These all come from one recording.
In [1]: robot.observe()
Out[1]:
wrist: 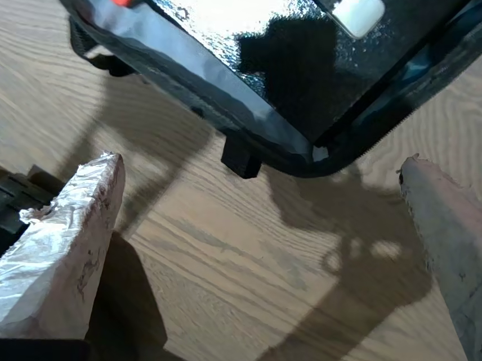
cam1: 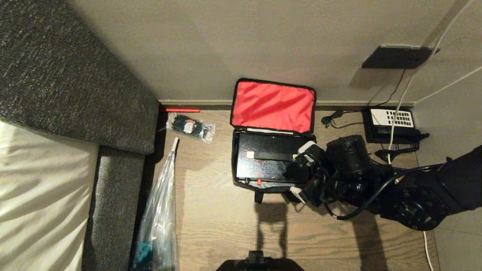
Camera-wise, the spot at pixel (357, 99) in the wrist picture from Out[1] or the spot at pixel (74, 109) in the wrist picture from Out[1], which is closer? The spot at pixel (357, 99) in the wrist picture from Out[1]
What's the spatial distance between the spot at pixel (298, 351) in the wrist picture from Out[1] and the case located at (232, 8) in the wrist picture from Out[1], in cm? 52.1 centimetres
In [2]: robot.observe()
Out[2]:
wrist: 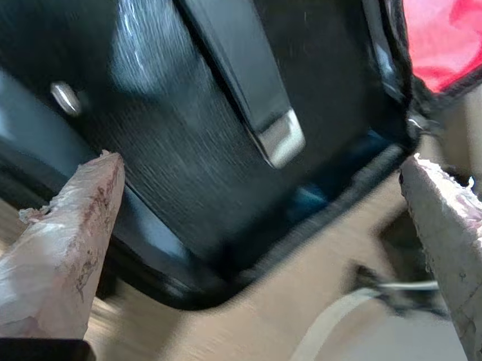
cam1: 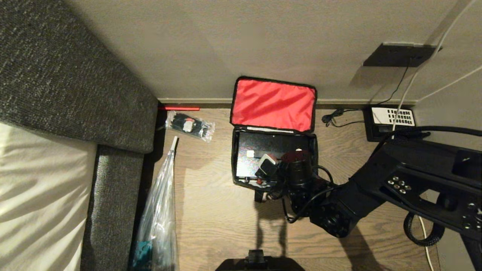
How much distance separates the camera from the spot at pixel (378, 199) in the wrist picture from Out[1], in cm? 45.7 centimetres
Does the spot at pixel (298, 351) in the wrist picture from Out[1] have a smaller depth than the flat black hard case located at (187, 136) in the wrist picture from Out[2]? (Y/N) N
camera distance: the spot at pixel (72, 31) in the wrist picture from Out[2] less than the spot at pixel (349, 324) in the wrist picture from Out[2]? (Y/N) Y
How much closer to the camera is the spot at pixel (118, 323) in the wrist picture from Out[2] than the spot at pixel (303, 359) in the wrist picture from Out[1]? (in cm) 16.3 centimetres
